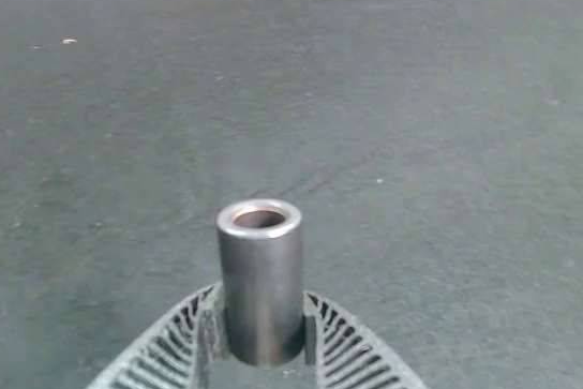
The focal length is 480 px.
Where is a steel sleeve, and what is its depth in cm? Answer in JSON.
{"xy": [259, 273], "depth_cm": 11.0}
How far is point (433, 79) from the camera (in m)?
0.286
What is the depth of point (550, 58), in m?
0.312
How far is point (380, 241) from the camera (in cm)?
22.0
